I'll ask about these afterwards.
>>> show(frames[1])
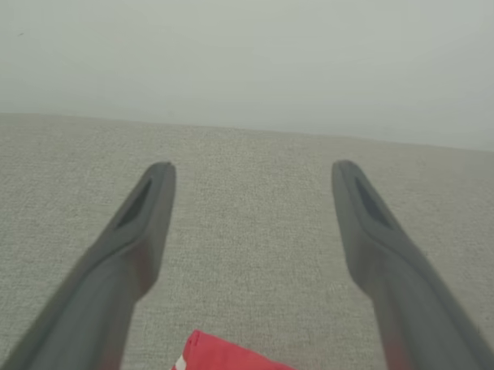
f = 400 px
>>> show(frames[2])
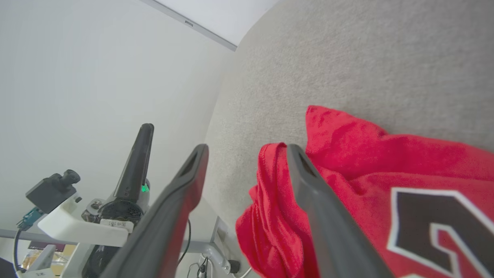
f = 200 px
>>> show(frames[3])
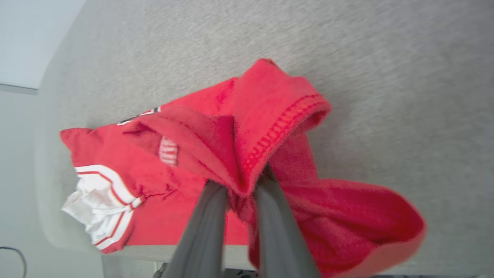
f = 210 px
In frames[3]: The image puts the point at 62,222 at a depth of 44 centimetres.
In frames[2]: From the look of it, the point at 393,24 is 17 centimetres from the camera.
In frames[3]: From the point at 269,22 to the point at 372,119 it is 11 centimetres.
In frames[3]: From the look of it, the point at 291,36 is 15 centimetres from the camera.
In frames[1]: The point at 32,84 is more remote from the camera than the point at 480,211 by 26 centimetres.
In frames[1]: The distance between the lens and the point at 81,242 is 30 centimetres.
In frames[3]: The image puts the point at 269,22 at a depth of 16 centimetres.
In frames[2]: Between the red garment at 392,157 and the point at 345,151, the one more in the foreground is the red garment at 392,157.
